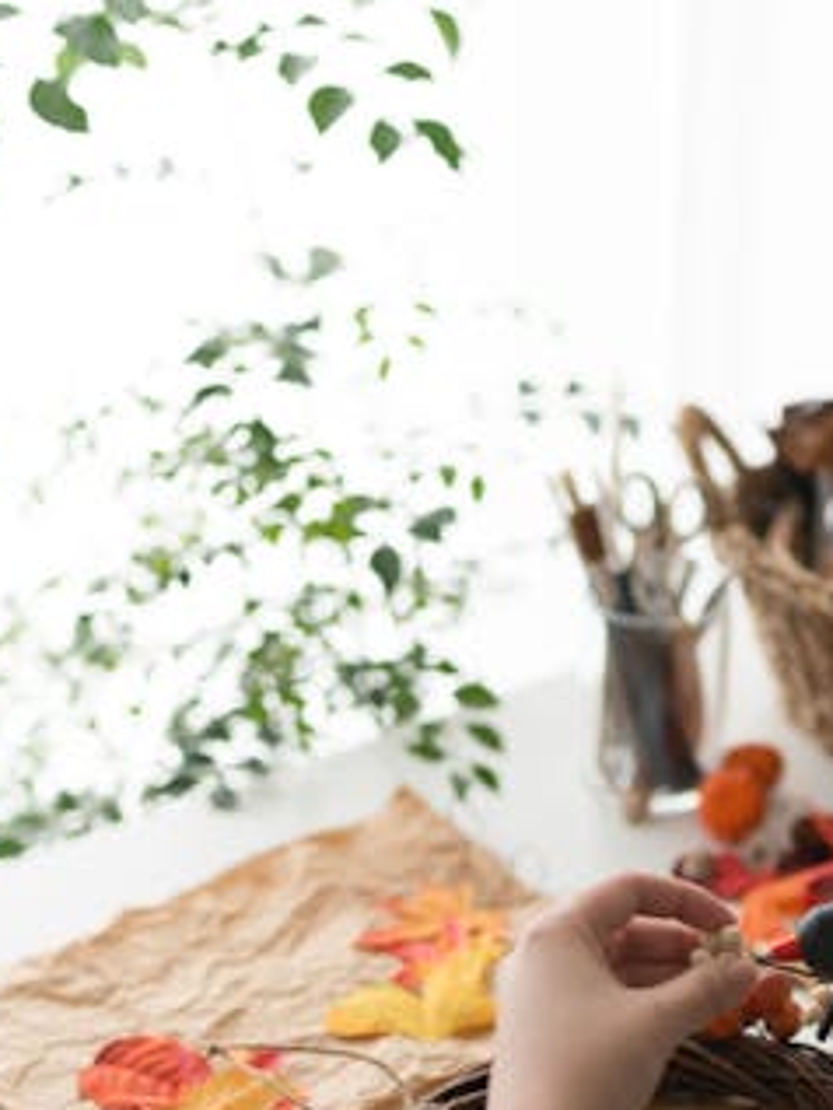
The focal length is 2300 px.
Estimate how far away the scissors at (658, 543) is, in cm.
126.9
